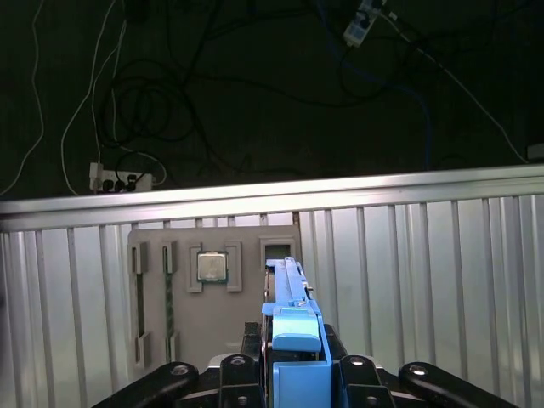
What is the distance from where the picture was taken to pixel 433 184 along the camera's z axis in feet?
1.38

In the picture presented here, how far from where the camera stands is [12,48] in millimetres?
1251

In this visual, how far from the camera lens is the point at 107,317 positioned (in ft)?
1.36

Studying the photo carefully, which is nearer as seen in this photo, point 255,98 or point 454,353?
point 454,353

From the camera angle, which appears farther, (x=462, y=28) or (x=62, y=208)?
(x=462, y=28)

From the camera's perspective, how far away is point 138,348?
15.36 inches

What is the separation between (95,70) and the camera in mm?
1247

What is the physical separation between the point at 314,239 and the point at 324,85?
985 mm

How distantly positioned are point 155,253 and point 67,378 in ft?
0.65

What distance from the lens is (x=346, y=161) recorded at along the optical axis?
1.26 meters

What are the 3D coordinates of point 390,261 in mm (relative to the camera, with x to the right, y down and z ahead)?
(149, 66, 421)

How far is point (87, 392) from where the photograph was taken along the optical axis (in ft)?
1.36

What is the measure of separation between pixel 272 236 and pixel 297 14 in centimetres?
113.5

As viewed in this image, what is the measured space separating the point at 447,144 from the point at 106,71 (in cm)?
131.7

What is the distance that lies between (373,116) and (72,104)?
113.3 cm

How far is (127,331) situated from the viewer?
0.41 meters

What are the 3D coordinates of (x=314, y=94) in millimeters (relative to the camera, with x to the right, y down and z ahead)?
(160, -426, 1256)

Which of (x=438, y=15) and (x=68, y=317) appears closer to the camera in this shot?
(x=68, y=317)

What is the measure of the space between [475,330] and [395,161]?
0.94 m

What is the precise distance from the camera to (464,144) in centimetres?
127.6

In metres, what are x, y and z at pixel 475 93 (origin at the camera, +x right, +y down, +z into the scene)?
(0.778, -0.442, 1.271)
